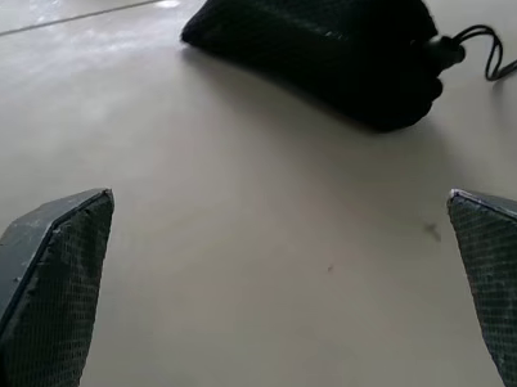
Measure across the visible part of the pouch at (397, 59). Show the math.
True size ≈ 6.1 cm
Edges: (368, 127), (423, 2)
Size in the image = √((423 − 368)² + (127 − 2)²) = 137 px
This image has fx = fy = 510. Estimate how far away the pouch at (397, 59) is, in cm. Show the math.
Distance from the camera = focal length × true size ÷ size in the image = 510 × 6.1 ÷ 137 = 22.7 cm
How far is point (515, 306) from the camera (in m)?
0.079
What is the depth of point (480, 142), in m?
0.246
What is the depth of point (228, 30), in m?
0.255
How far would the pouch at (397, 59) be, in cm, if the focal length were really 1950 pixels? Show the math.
Distance from the camera = focal length × true size ÷ size in the image = 1950 × 6.1 ÷ 137 = 86.8 cm
